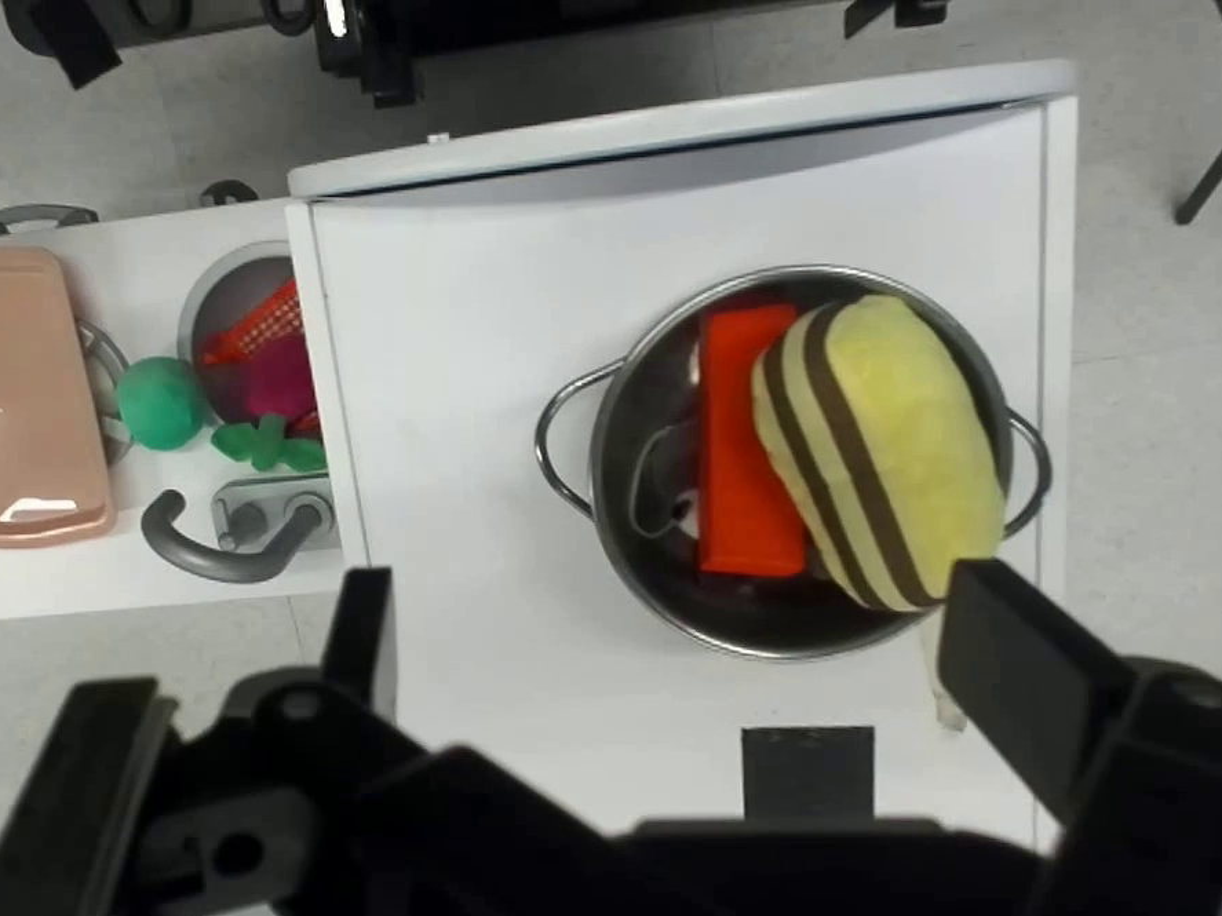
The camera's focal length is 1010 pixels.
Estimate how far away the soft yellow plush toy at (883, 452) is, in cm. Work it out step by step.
Actual size ~ 5.4 cm
Edges: (793, 499), (974, 405)
Apparent size = sqrt((974 - 793)**2 + (499 - 405)**2) = 204 px
Distance from the camera = focal length * actual size / apparent size = 1010 * 5.4 / 204 = 26.7 cm
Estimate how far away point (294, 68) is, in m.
1.111
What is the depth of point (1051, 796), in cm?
13.1
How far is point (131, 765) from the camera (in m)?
0.102
